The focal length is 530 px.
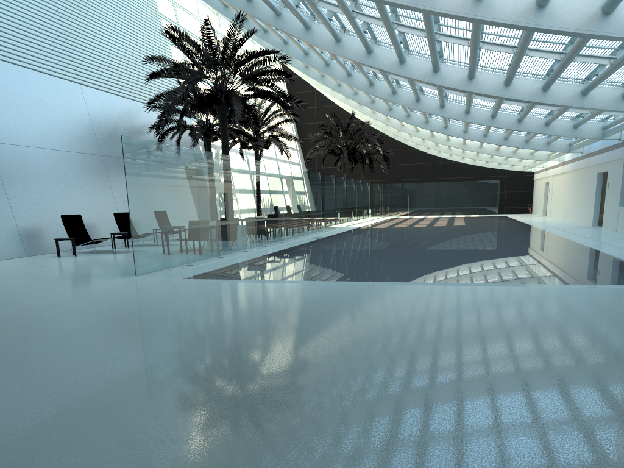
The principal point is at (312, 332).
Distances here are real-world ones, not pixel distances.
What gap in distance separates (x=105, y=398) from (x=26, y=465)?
3.28ft

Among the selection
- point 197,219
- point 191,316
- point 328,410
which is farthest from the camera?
point 197,219

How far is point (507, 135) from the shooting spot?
23944 millimetres

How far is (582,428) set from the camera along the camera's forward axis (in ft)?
10.4

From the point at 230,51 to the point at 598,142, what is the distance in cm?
1639

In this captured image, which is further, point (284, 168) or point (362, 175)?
point (362, 175)

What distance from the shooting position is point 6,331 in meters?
6.07

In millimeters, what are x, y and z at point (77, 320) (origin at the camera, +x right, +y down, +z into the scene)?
(-2890, -148, 6536)

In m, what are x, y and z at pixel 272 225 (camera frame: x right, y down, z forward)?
(-1.35, -3.69, 18.22)

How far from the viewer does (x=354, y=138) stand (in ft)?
114

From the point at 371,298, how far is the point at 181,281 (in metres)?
3.88

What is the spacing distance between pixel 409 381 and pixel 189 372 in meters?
1.80

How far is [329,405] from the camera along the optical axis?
3618mm

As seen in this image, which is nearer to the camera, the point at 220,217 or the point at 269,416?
the point at 269,416

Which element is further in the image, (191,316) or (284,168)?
(284,168)

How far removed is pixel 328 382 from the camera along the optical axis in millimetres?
4070

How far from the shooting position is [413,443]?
302 centimetres

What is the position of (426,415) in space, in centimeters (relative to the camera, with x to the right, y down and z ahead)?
(74, 53, 341)

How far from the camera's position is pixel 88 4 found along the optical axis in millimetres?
20551

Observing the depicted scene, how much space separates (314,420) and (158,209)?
9080 millimetres

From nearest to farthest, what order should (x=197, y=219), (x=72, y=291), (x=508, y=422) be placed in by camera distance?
(x=508, y=422) → (x=72, y=291) → (x=197, y=219)

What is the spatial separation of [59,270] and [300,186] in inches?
457

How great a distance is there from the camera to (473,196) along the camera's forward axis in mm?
42400
